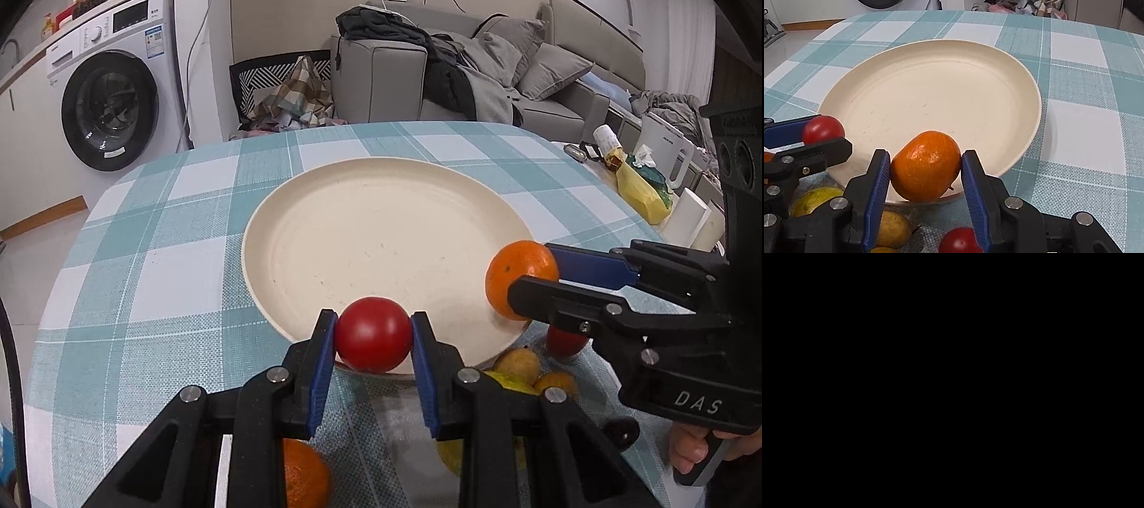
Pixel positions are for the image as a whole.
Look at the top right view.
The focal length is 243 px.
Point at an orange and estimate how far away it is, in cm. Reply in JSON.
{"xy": [925, 171], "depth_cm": 10.8}
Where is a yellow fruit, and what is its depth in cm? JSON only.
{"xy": [813, 199], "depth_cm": 12.1}
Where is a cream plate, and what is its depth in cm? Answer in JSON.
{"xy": [953, 79], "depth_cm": 25.0}
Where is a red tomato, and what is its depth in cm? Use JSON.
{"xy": [823, 129], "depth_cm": 15.6}
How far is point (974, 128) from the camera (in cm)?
19.7
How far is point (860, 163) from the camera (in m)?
0.189
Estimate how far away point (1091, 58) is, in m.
0.247
